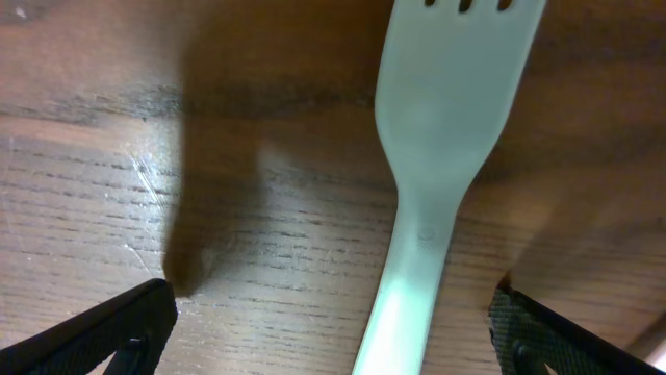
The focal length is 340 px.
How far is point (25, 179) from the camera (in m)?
0.08
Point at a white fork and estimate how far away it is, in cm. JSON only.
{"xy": [454, 56], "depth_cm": 6.4}
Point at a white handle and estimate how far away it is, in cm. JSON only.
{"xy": [391, 350], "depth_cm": 10.2}
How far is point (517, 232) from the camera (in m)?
0.08
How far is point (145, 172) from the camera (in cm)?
7.9
